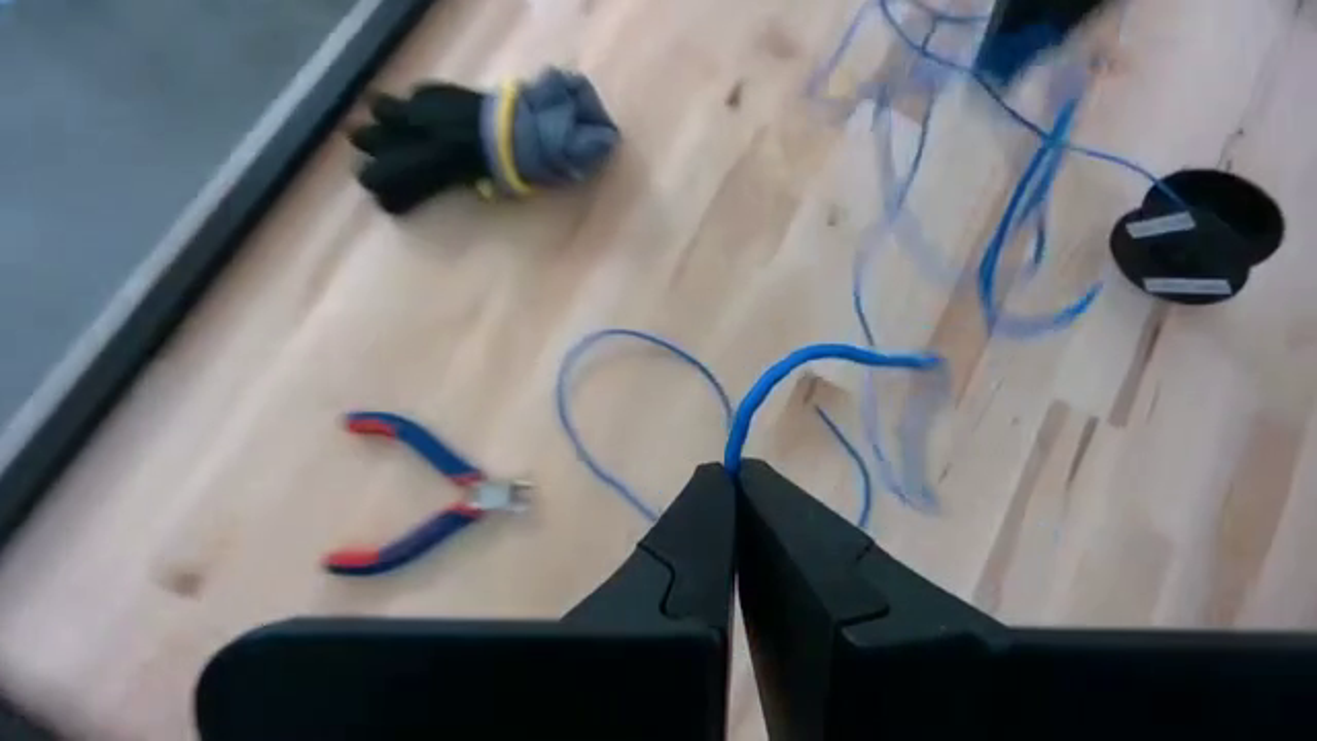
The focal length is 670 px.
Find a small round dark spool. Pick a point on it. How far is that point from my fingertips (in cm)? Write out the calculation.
Where the fingertips would meet: pixel (724, 492), depth ≈ 11.0 cm
Small round dark spool: pixel (1186, 258), depth ≈ 35.0 cm
Ahead = object depth - fingertip depth = 35.0 - 11.0 = 24.0 cm
Right of the fingertips ≈ 26.8 cm
Down from the fingertips ≈ -8.1 cm
Total distance = √(ahead² + right² + down²) = √(24.0² + 26.8² + (-8.1)²) = 36.9 cm
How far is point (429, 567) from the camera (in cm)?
34.1
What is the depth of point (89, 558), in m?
0.339
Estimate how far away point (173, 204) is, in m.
1.271
